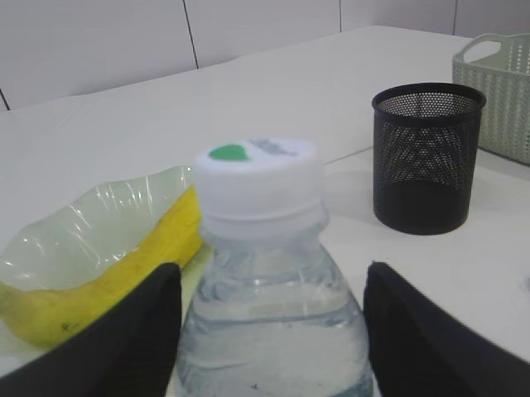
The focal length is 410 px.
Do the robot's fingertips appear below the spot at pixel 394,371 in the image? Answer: no
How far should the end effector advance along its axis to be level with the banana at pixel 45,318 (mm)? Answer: 95 millimetres
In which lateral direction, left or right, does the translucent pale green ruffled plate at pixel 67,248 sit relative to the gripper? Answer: left
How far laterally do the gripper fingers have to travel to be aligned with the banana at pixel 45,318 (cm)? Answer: left by 13 centimetres
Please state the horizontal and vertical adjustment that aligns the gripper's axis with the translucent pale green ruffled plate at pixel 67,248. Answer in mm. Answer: left by 163 millimetres, down by 90 millimetres
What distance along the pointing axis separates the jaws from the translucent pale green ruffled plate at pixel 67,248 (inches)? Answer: 7 inches
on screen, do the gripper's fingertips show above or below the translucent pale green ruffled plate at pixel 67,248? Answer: below
